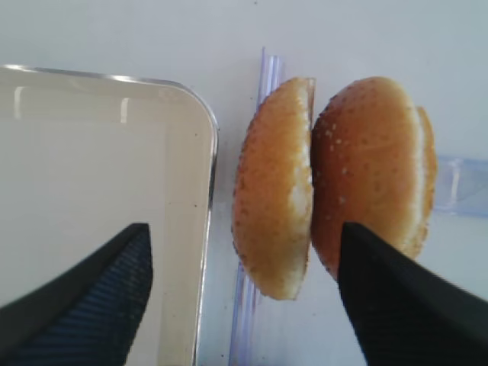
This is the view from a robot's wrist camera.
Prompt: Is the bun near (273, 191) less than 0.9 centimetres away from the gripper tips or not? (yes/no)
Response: No.

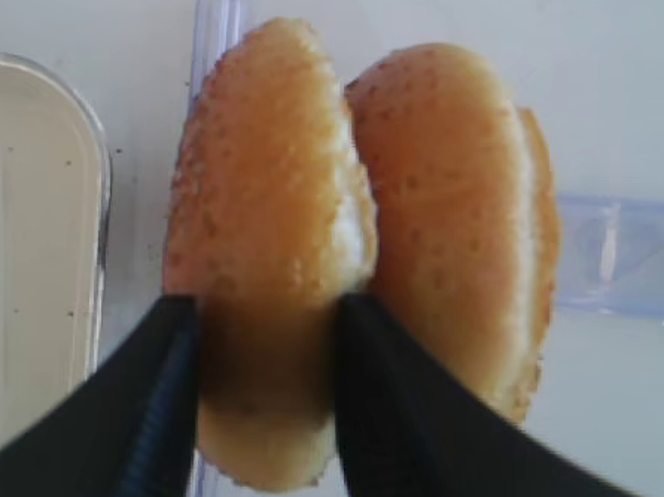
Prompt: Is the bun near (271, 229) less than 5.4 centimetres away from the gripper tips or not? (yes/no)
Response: Yes.

